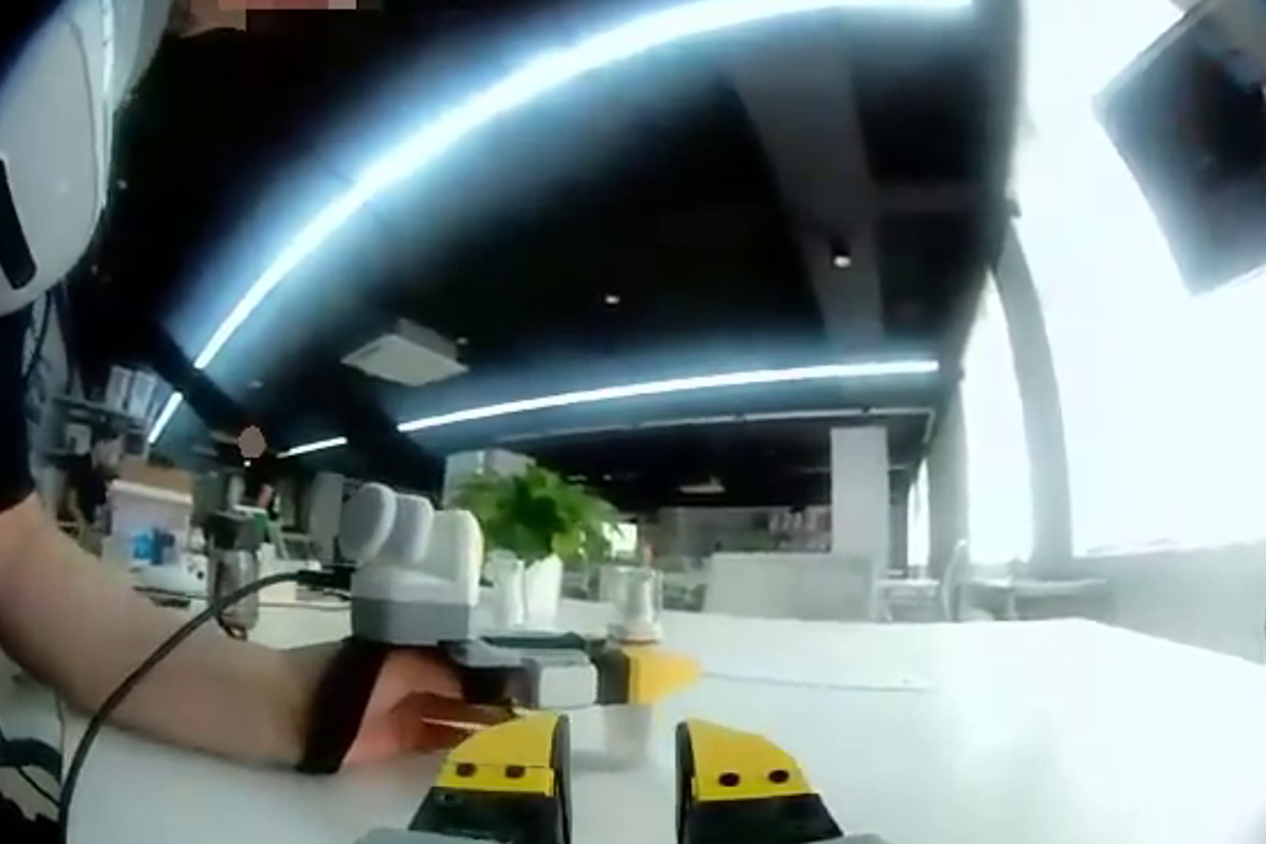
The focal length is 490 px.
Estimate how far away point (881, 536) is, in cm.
497.0
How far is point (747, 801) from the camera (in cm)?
7.2
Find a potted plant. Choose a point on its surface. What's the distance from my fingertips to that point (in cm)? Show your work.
Where the fingertips would meet: pixel (681, 689), depth ~ 12.8 cm
Potted plant: pixel (538, 518), depth ~ 96.2 cm
Ahead = object depth - fingertip depth = 96.2 - 12.8 = 83.4 cm
Right of the fingertips ~ -21.6 cm
Down from the fingertips ~ 0.2 cm
Straight-line distance = sqrt(ahead**2 + right**2 + down**2) = sqrt(83.4**2 + (-21.6)**2 + 0.2**2) = 86.2 cm
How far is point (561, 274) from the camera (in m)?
3.029
